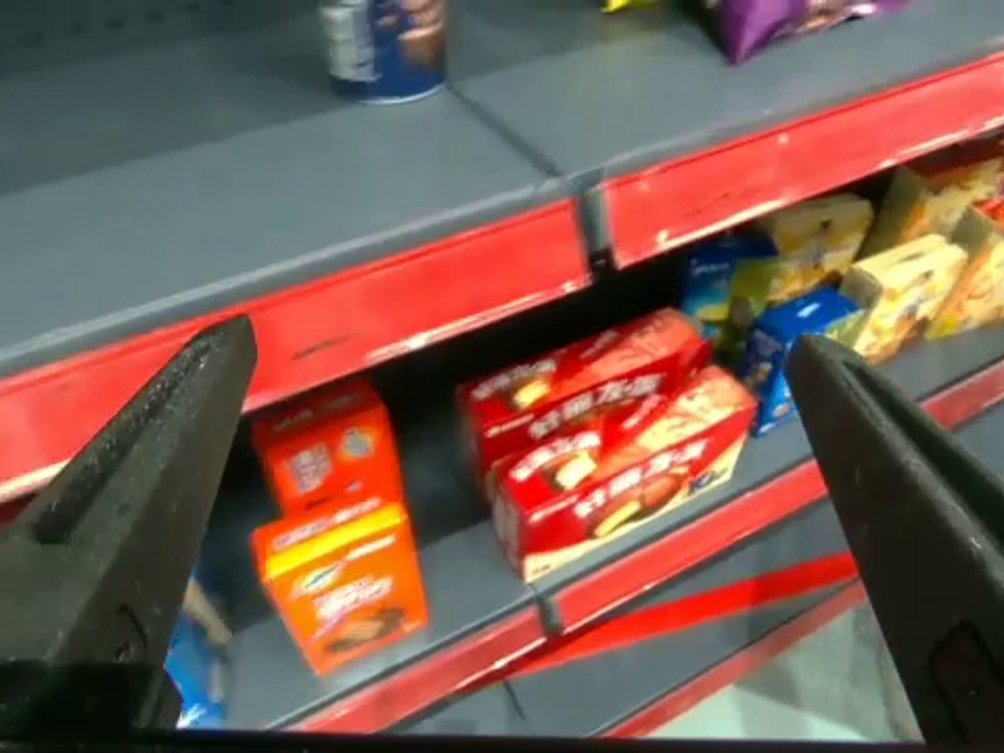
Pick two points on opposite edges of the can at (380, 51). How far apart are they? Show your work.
Physical size ≈ 6.0 cm
Opposite edges: (329, 51), (444, 51)
Size in the image = 444 - 329 = 115 px
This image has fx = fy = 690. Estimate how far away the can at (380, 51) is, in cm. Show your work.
Depth = focal length · physical size / size in the image = 690 · 6.0 / 115 = 36.0 cm
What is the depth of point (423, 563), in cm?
63.5
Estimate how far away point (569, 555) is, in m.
0.615
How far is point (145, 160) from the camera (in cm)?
34.6
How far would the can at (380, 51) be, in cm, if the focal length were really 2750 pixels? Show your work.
Depth = focal length · physical size / size in the image = 2750 · 6.0 / 115 = 143.5 cm
